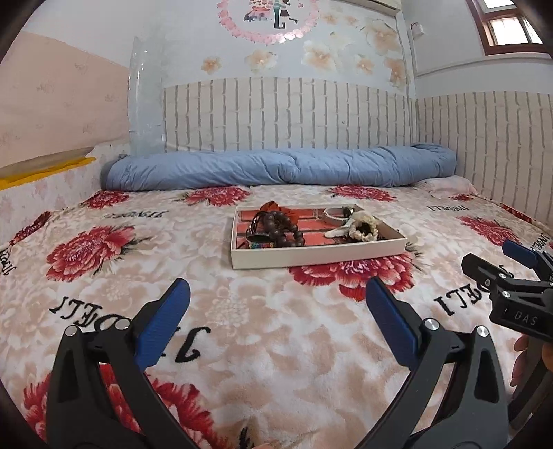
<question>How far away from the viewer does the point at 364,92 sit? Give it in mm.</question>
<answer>1199mm</answer>
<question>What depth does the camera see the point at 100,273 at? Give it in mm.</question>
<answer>280mm</answer>
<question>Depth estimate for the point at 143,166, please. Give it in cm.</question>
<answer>86.7cm</answer>
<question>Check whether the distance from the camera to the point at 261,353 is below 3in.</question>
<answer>no</answer>
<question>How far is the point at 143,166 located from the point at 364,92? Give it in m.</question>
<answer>1.434m</answer>
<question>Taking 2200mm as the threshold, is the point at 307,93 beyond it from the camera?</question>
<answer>no</answer>
